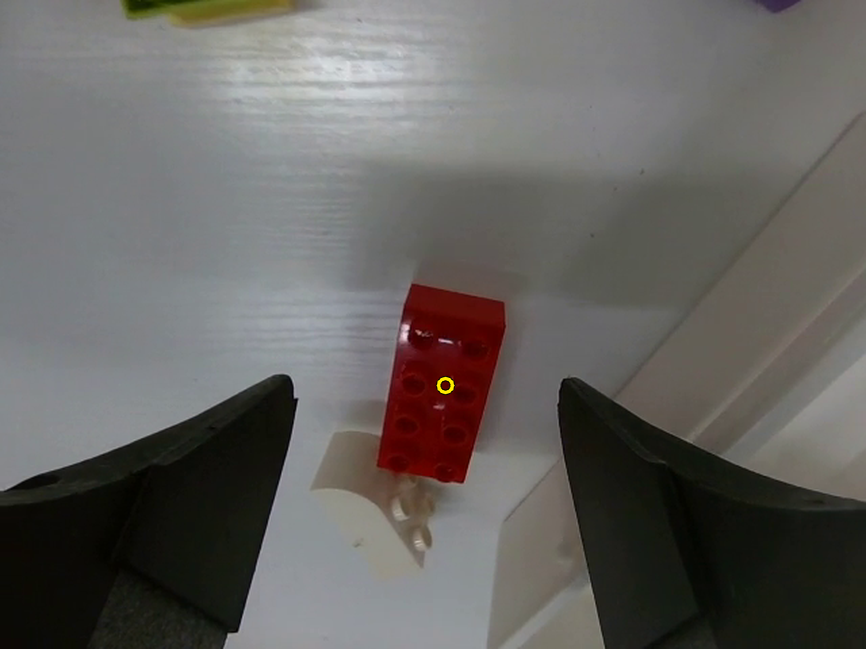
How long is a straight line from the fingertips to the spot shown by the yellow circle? 0.8in
